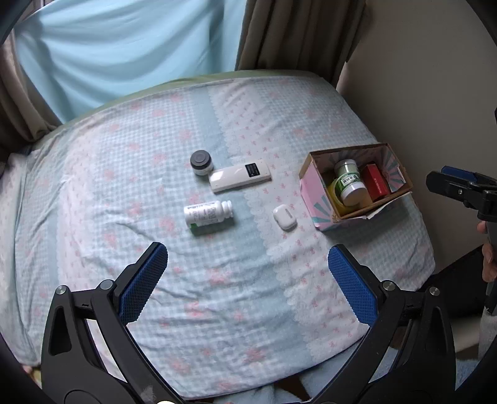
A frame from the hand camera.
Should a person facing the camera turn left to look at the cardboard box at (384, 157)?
Yes

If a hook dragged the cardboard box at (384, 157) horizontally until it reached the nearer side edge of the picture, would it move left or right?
Right

